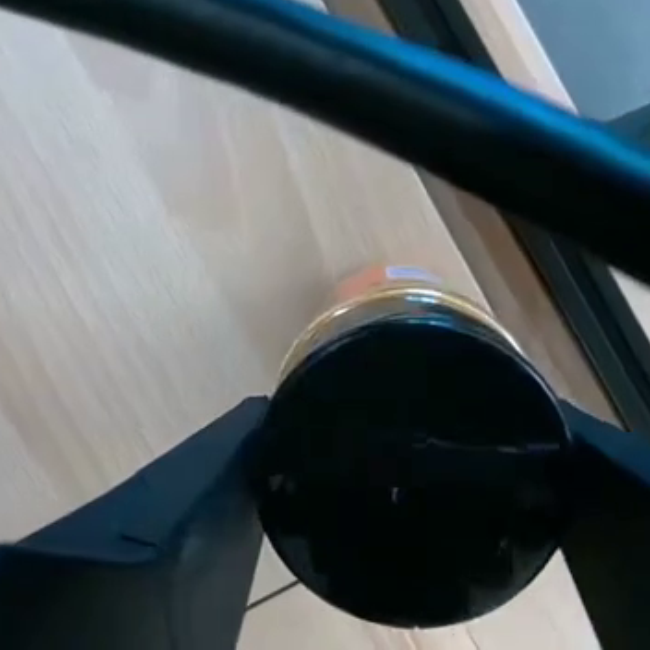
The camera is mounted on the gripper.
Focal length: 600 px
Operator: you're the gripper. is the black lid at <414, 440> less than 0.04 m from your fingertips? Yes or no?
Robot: yes
